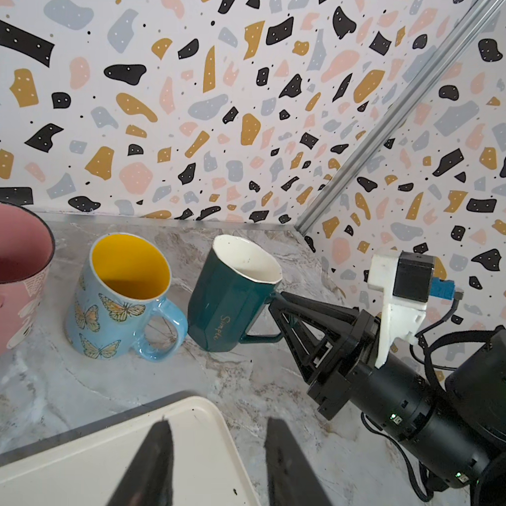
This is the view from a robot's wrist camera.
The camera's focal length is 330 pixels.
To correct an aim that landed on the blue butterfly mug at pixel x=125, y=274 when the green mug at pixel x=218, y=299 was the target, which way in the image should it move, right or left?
right
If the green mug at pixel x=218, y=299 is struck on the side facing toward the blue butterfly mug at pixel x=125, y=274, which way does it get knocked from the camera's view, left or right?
right
